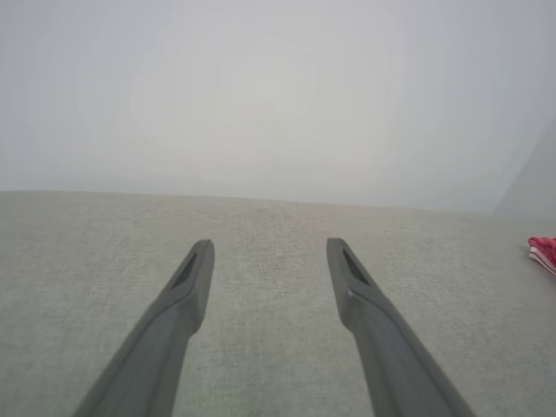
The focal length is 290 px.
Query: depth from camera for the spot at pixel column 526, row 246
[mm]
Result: around 326mm
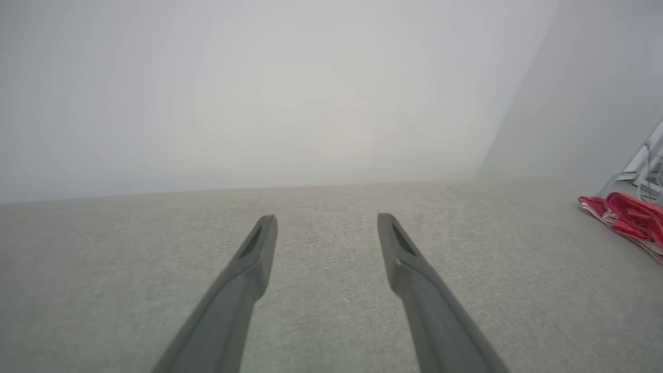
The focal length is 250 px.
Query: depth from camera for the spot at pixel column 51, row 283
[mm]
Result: around 179mm
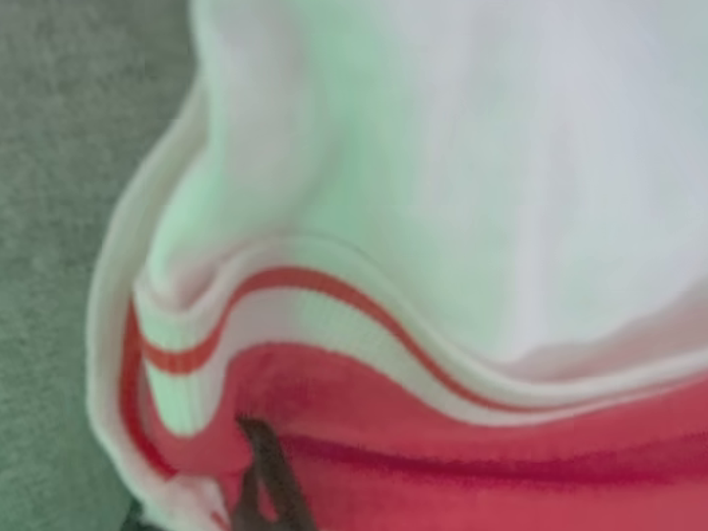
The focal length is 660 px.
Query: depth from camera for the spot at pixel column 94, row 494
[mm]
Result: around 85mm
